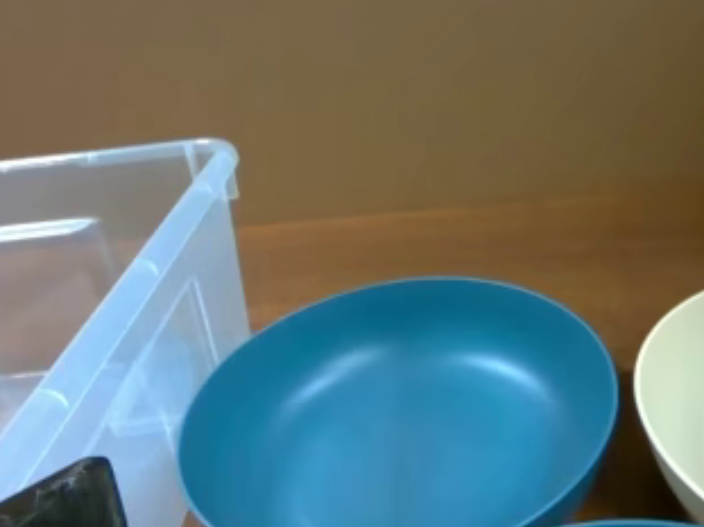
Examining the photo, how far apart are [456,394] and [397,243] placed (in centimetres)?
20.3

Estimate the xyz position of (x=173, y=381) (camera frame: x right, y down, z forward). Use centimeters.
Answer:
(-7.5, 5.0, 34.0)

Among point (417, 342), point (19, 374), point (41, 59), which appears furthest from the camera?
point (41, 59)

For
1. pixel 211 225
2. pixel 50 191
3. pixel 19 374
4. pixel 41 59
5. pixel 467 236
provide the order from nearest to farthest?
pixel 211 225 < pixel 50 191 < pixel 19 374 < pixel 467 236 < pixel 41 59

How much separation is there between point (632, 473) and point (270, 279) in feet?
1.036

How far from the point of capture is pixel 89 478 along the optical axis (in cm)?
9.5

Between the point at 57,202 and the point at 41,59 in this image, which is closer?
the point at 57,202

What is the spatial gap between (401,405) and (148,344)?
0.505 ft

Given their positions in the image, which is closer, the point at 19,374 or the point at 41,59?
the point at 19,374

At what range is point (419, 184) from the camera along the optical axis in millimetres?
626

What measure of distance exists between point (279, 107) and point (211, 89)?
54 mm

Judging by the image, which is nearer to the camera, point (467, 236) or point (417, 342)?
point (417, 342)

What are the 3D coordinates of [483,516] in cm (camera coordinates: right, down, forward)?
(5.9, 11.2, 32.5)

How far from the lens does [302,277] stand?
56.1 cm

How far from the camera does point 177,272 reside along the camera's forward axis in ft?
1.077

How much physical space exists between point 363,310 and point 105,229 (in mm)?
163

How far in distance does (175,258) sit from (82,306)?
0.190m

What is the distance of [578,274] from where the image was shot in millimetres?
488

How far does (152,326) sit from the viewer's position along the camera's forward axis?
0.302 m

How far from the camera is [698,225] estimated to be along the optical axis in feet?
1.699

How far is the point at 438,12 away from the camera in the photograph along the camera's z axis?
553 mm

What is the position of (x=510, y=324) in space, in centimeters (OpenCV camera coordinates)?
(8.8, 3.4, 40.1)

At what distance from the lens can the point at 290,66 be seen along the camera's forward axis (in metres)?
0.592
